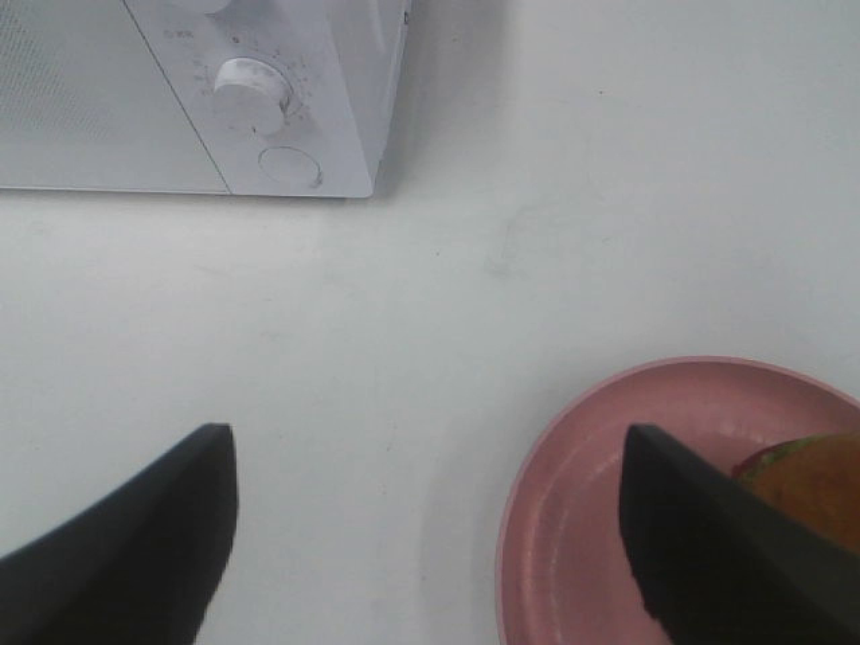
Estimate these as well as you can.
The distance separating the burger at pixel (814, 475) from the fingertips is 7.3 inches.
